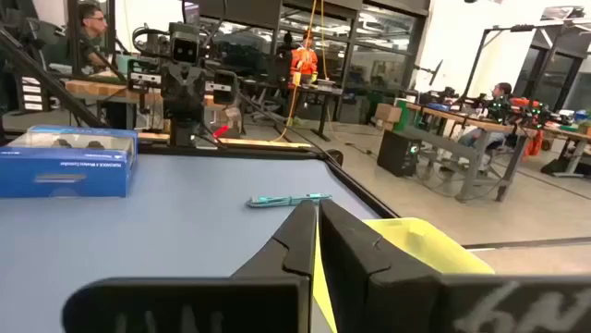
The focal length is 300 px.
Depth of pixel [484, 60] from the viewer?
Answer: 3633 mm from the camera.
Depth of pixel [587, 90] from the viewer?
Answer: 4662 mm from the camera.
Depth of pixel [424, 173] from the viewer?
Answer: 3657 mm from the camera.
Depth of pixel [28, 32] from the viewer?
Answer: 1517 mm from the camera.
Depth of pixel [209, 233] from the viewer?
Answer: 421 mm from the camera.
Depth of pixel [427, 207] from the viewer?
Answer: 2742 mm from the camera.
